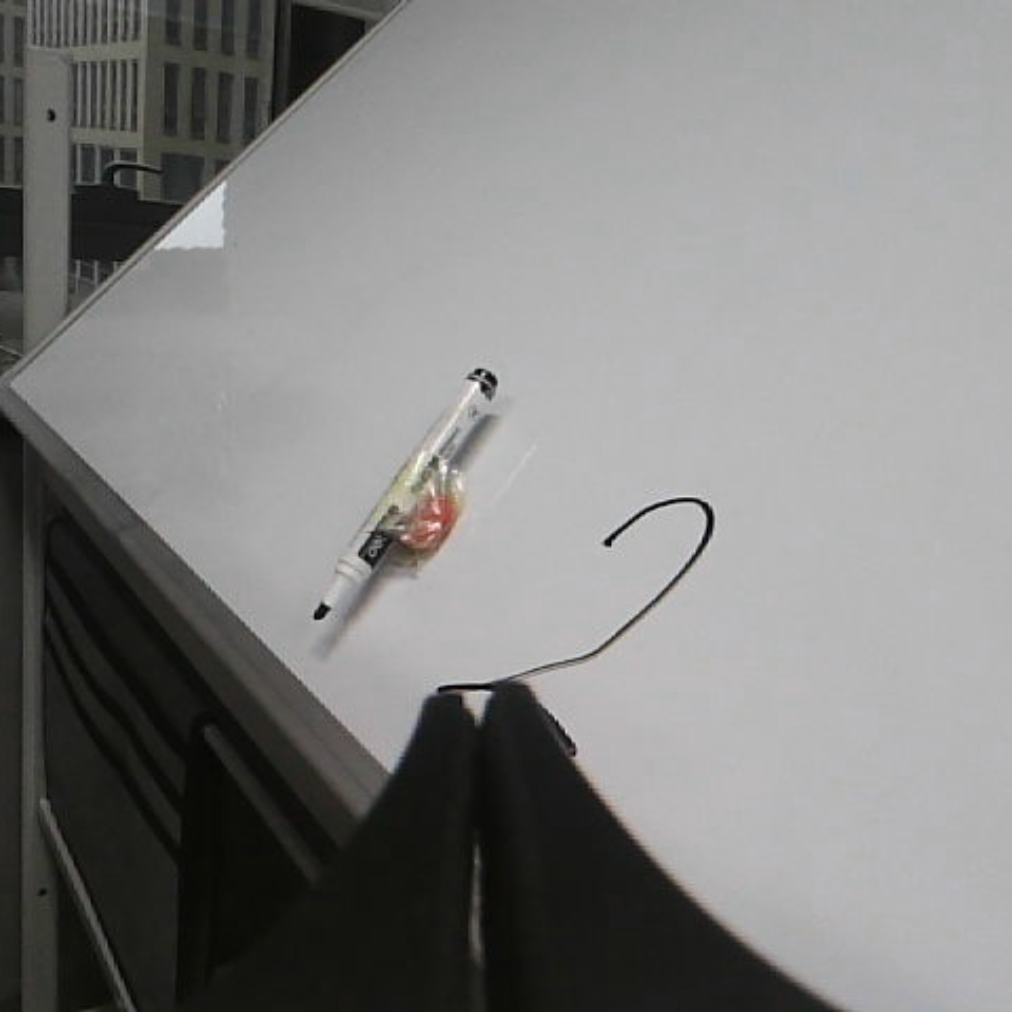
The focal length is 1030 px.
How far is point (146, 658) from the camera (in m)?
0.68
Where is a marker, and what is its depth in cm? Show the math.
Location: (448, 433)
Edge pixels: (318, 618), (490, 371)
Span in the image = sqrt((490 - 318)^2 + (618 - 371)^2) = 301 px
Real span ≈ 13.7 cm
Depth = focal length * real span / span in the image = 1030 * 13.7 / 301 = 46.9 cm
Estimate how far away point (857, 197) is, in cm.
45.6
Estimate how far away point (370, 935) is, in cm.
6.9
